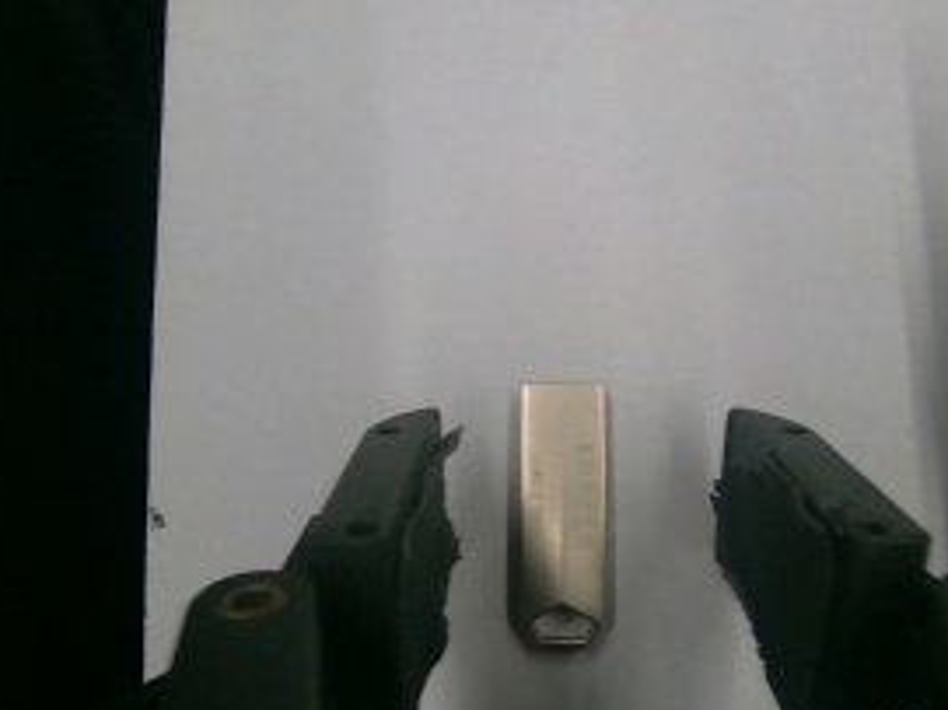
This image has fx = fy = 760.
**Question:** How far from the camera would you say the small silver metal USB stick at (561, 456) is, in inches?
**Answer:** Its depth is about 4.5 in.

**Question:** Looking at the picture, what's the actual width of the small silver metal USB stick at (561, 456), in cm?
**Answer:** About 1.4 cm, judging by the image.

